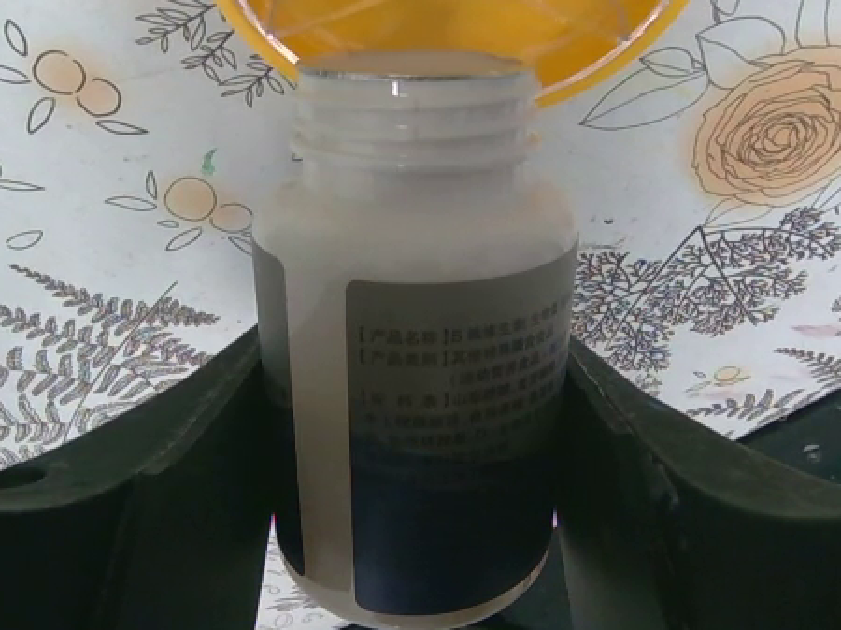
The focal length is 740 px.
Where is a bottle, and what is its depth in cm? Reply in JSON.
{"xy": [413, 260], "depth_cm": 9.3}
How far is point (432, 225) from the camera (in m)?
0.09
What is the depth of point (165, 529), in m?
0.08
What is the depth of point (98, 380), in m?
0.20
